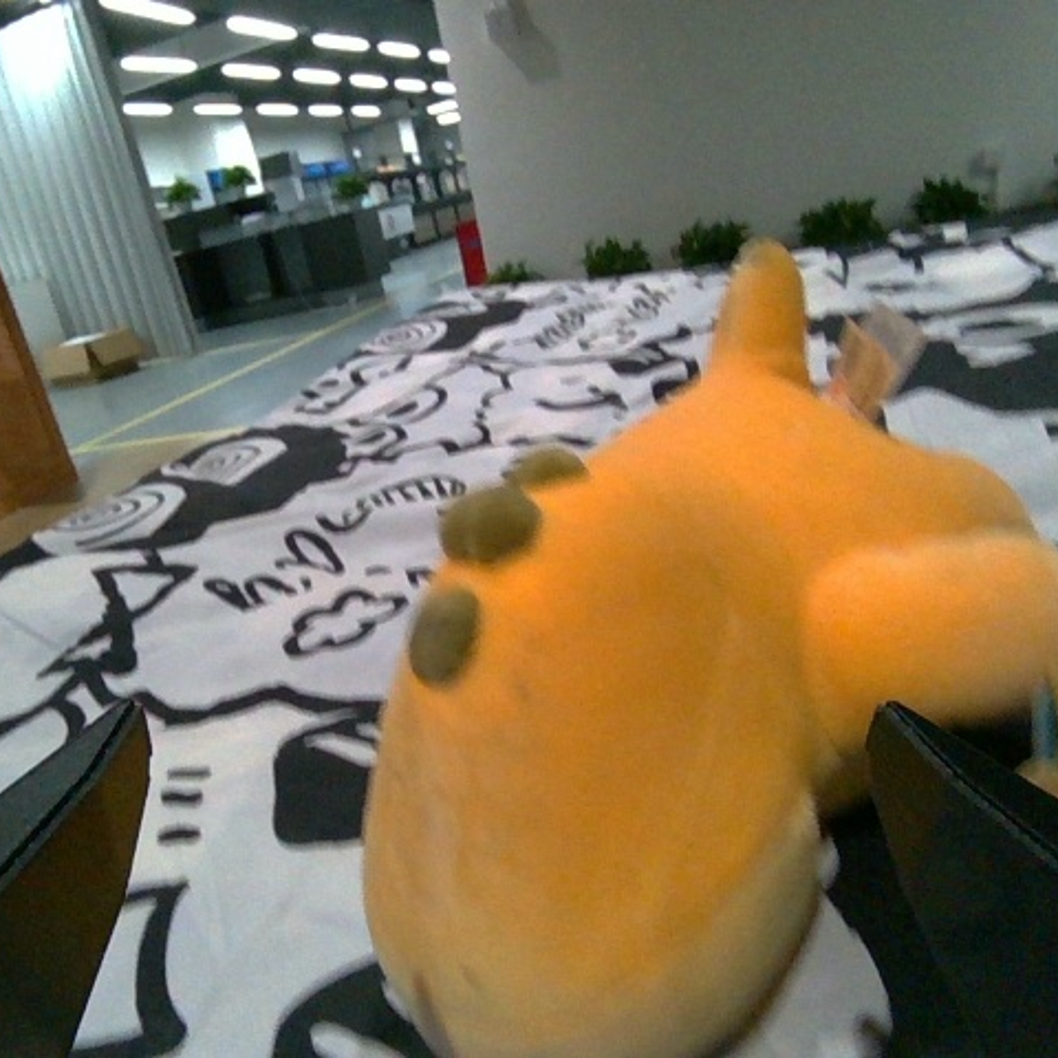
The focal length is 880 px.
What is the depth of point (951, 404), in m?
0.552
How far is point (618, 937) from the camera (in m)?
0.158
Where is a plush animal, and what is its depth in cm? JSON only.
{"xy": [651, 728], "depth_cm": 17.0}
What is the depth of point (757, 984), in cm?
17.8
